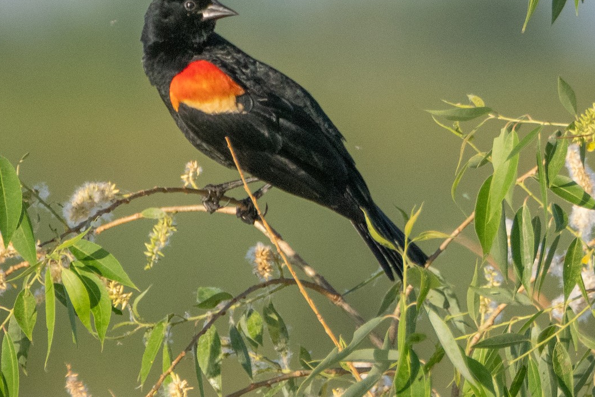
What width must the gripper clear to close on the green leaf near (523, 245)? around 1.2cm
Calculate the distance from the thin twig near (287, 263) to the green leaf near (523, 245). around 13.1cm
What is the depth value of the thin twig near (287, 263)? around 66.2cm
